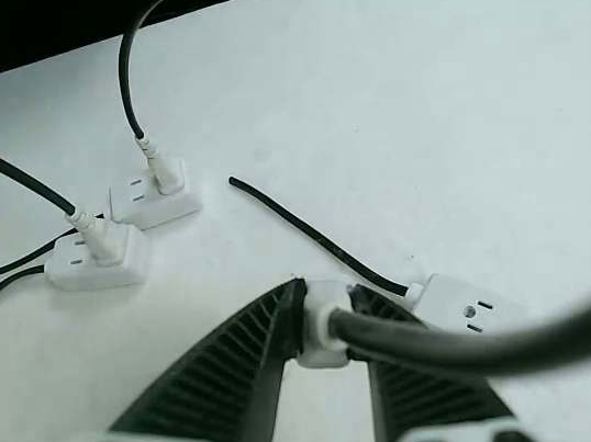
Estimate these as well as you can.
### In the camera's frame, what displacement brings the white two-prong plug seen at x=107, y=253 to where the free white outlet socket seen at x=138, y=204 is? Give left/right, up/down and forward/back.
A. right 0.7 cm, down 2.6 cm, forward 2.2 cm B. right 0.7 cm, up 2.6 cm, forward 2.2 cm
B

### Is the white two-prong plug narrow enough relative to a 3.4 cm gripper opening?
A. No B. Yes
A

